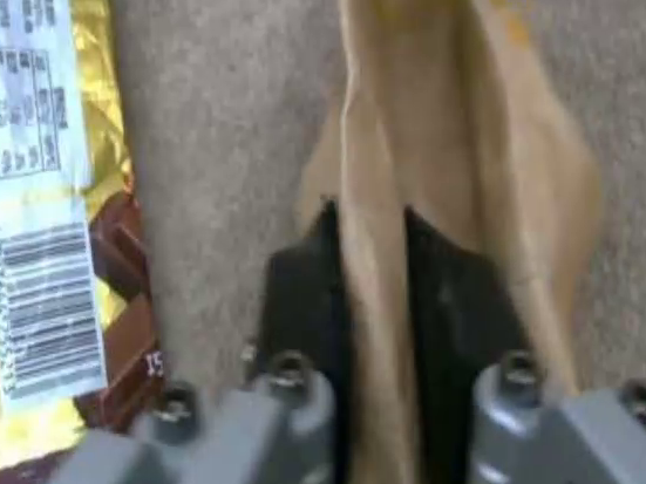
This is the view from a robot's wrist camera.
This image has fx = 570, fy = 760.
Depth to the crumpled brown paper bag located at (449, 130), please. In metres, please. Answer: 0.152
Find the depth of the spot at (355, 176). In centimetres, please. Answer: 12.4
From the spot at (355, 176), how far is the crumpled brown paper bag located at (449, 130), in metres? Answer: 0.041
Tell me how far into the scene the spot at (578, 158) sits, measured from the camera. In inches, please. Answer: 5.5
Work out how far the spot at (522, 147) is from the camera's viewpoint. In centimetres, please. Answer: 13.7
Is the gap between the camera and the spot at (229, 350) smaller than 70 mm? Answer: no
